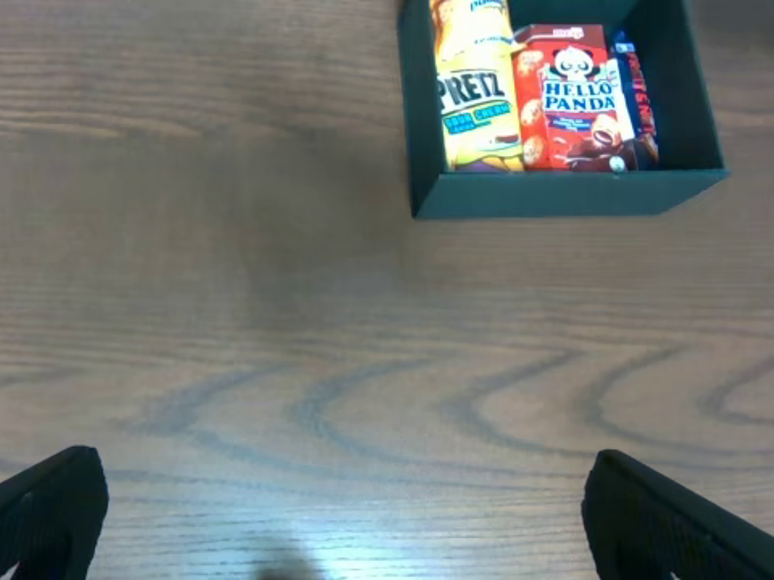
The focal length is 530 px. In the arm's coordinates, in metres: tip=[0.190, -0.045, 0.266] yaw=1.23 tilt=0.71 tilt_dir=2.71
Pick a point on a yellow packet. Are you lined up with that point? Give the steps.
Yellow packet: at (474, 47)
Spot straight below the gripper: (305, 436)
Error right in the picture ≈ 0.120 m
Error up in the picture ≈ 0.287 m
Picture right, in the arm's axes = (cos(yaw), sin(yaw)) = (cos(1.23), sin(1.23)) = (0.334, 0.942)
Picture up, in the arm's axes = (-sin(yaw), cos(yaw)) = (-0.942, 0.334)
Move = error right × picture right + error up × picture up = 0.120 × (0.334, 0.942) + 0.287 × (-0.942, 0.334) = (-0.230, 0.209) m
New position = tip + move = (0.190, -0.045) + (-0.230, 0.209) = (-0.040, 0.164) m
Distance to move = √((-0.230)² + 0.209²) = 0.311 m
Lined up (within 0.02 m)? 0.311 ≥ 0.02, so no
